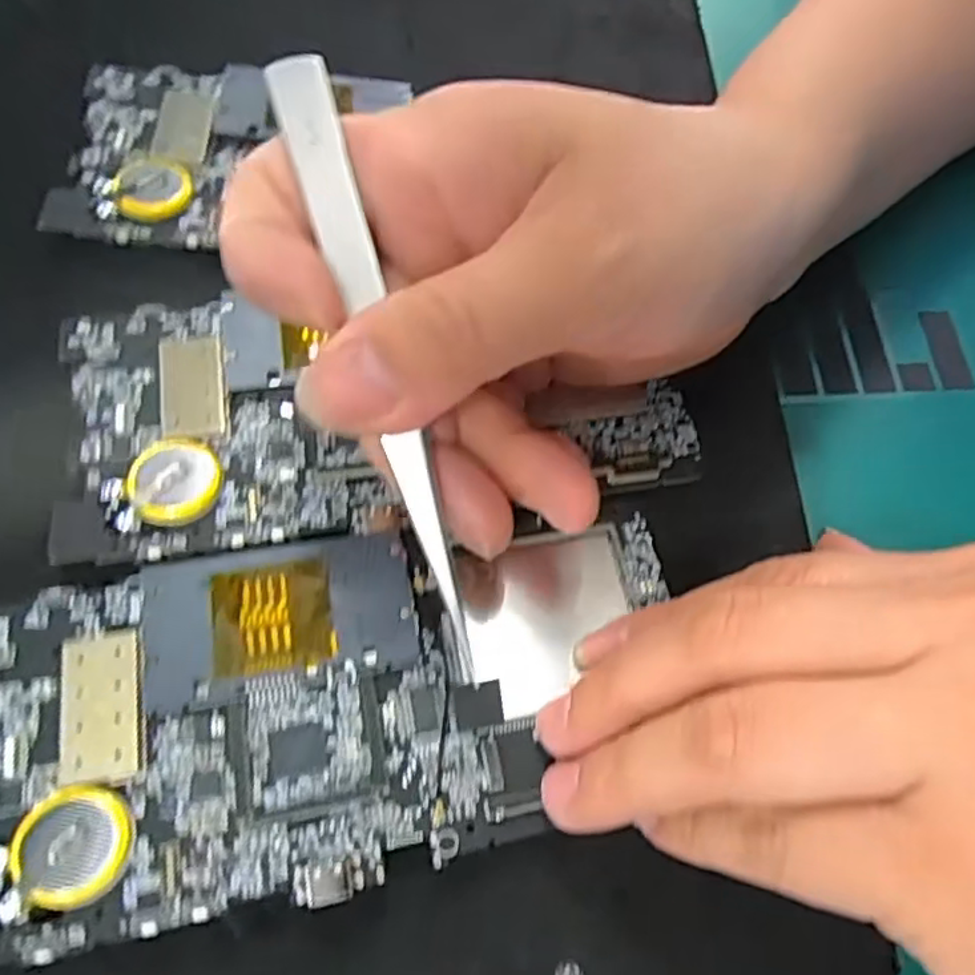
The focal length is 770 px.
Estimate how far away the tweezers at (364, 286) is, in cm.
15.1
